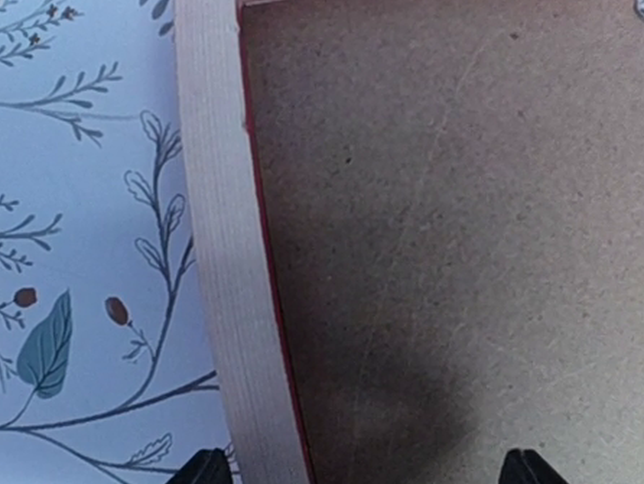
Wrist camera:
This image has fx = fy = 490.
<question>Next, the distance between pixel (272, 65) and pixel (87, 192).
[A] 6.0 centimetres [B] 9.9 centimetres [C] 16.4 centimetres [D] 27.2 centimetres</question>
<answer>A</answer>
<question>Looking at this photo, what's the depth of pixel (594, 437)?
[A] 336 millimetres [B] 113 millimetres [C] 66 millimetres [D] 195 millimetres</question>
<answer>B</answer>
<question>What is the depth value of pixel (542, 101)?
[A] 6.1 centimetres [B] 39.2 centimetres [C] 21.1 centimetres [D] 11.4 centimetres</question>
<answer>D</answer>
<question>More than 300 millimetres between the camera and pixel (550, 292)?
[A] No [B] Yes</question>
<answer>A</answer>
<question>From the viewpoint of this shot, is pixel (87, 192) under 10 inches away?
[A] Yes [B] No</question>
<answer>A</answer>
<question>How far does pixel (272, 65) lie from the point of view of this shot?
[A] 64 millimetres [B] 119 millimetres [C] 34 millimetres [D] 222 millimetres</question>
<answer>B</answer>
